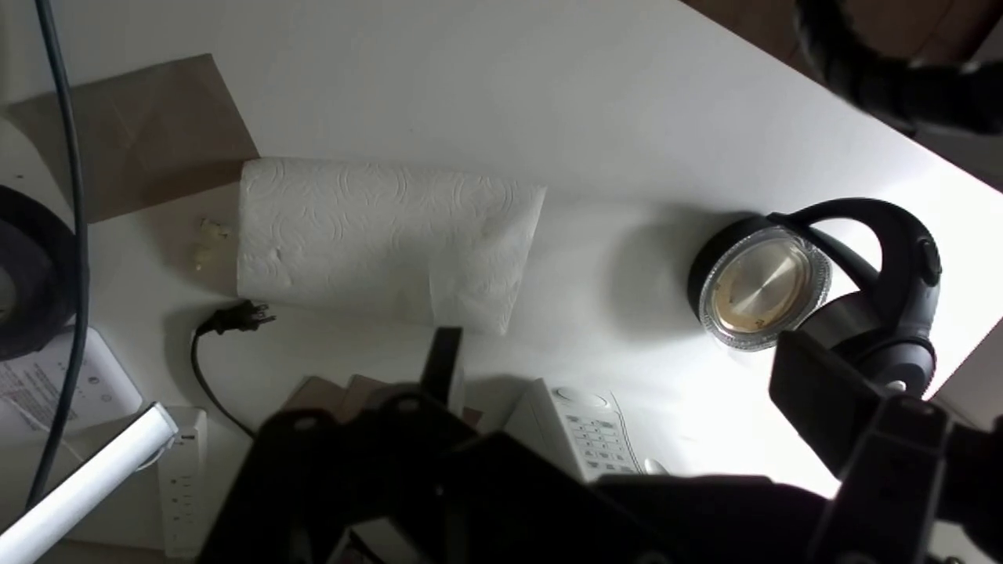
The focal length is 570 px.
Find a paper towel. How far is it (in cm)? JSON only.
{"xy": [376, 235], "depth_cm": 54.1}
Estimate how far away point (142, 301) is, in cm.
55.0
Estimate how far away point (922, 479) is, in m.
0.09
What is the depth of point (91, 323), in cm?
55.2
